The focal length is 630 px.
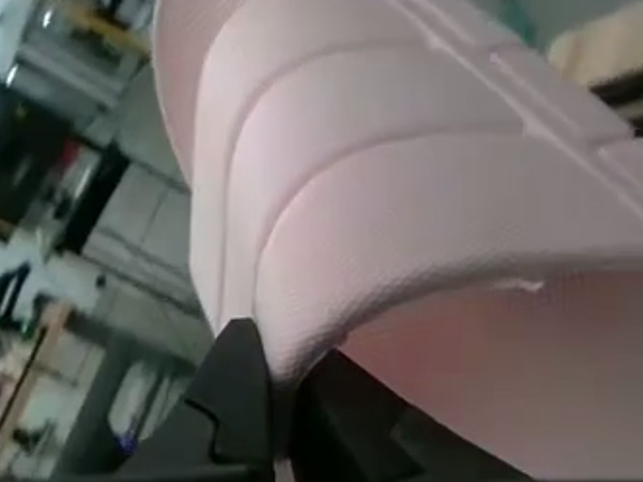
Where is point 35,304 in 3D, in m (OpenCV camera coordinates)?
(-1.327, 0.299, 2.749)

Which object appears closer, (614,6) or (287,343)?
(287,343)

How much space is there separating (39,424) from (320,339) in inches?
110.31

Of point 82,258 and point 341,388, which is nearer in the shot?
point 341,388

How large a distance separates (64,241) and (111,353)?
52.1 centimetres

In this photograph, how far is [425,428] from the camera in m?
0.071

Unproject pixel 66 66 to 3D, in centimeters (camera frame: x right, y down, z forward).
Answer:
(-193.8, -133.1, 452.3)

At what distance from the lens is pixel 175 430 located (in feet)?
0.216

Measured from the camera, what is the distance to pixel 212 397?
7.5 centimetres

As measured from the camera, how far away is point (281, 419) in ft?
0.285

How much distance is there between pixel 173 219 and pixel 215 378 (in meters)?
3.669

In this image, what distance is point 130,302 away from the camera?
294.4 centimetres

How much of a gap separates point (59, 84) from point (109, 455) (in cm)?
319.3

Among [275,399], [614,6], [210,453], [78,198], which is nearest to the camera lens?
[210,453]

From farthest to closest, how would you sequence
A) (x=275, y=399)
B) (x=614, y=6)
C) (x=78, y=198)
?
(x=78, y=198)
(x=614, y=6)
(x=275, y=399)

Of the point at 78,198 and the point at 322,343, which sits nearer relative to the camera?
the point at 322,343

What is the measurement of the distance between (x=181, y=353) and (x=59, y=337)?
570 millimetres

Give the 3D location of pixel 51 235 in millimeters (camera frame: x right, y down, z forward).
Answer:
(-1166, -24, 2562)

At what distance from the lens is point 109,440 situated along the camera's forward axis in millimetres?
2385

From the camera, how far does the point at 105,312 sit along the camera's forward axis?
2.887 m

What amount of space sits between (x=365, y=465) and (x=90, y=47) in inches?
201.74

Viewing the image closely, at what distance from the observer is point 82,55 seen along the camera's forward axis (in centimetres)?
457.7

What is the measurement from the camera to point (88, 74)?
4.604 metres
